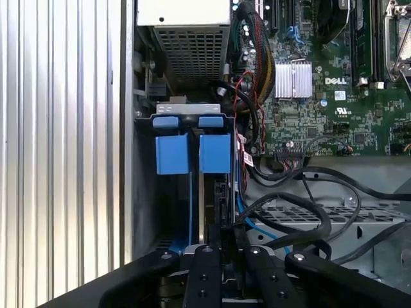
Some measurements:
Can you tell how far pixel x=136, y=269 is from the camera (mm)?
Approximately 96 mm
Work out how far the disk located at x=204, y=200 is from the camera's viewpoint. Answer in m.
Approximately 0.182 m
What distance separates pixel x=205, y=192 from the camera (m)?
Approximately 0.182 m
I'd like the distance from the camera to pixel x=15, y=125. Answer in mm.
Approximately 329 mm
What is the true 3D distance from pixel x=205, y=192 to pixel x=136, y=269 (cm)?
Approximately 9.2 cm
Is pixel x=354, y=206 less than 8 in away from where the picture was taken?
No
